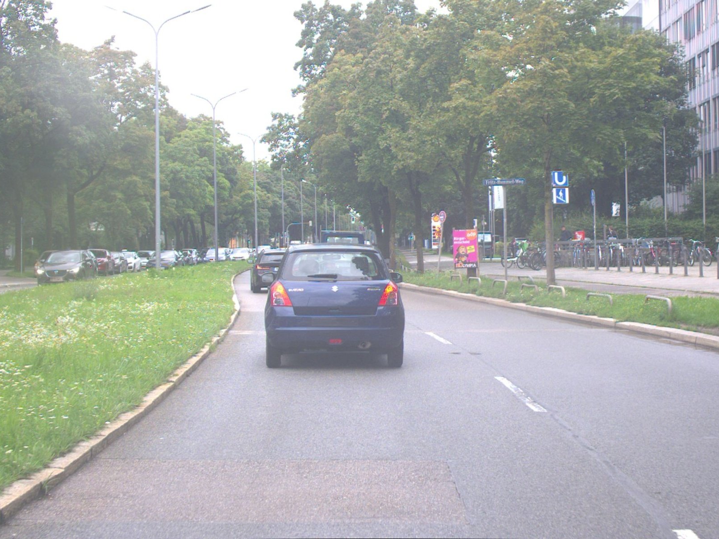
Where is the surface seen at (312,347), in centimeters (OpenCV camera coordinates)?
(-54, 88, 1757)

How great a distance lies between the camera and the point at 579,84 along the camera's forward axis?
3669 centimetres

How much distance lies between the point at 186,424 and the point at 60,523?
460 cm

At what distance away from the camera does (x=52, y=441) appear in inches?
413

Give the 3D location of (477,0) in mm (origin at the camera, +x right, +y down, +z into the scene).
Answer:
(3712, -8364, 48144)

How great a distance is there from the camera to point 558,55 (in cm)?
3767

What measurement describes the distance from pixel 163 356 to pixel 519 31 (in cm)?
2570

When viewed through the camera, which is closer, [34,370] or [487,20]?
[34,370]

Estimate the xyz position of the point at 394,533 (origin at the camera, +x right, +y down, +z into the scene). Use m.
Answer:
(0.19, 1.39, 8.18)

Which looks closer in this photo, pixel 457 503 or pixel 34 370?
pixel 457 503

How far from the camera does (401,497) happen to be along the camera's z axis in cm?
932

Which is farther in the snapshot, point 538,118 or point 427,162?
point 427,162

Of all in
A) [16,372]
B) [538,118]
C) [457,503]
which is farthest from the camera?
[538,118]

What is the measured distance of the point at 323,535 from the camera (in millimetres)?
8089

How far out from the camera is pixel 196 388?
1597cm

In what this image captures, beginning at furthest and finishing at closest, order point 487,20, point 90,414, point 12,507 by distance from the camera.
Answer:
point 487,20 → point 90,414 → point 12,507

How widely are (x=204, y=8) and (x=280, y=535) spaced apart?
167 ft

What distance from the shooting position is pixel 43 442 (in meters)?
10.2

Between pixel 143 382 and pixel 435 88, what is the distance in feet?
124

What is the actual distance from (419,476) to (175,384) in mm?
5721

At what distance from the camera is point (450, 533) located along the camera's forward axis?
8.20 m

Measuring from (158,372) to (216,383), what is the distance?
131cm

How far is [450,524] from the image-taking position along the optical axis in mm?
8520
